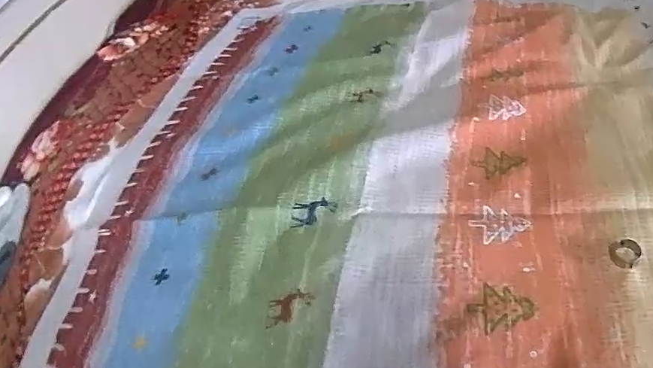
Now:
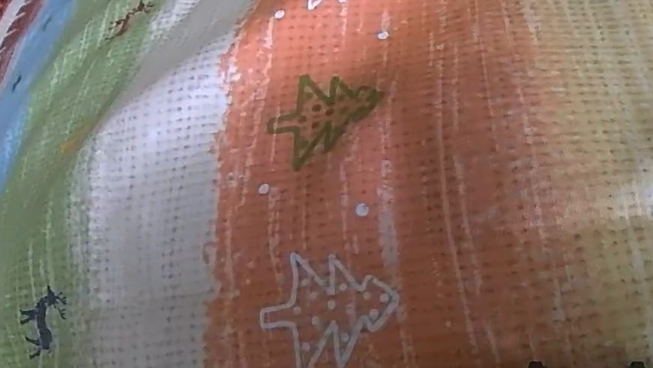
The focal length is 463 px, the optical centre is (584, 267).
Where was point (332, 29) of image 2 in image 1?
[500, 131]
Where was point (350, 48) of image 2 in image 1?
[508, 140]
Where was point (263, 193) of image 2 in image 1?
[473, 184]
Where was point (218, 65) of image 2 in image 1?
[443, 133]
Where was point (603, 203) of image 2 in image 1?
[612, 203]
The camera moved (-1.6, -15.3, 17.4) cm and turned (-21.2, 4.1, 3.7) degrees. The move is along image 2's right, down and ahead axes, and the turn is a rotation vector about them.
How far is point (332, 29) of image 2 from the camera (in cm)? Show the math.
Same point in image 1: (500, 131)
Lens distortion: too large to triangulate
Estimated depth ≈ 13.7 cm
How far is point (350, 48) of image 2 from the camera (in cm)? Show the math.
Same point in image 1: (508, 140)
Lens distortion: too large to triangulate
Estimated depth ≈ 13.7 cm
